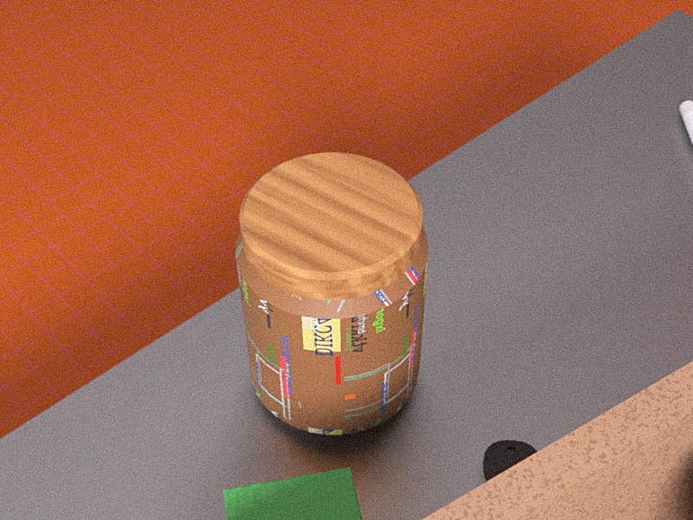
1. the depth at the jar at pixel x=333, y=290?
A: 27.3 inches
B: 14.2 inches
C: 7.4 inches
B
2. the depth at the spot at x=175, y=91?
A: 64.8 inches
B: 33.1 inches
A
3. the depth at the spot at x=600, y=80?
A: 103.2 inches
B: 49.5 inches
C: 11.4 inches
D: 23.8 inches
D
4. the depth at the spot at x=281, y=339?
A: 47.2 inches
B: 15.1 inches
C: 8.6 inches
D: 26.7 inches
B
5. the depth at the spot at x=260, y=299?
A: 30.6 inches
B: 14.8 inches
B
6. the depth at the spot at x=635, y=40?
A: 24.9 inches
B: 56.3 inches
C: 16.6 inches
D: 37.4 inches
A
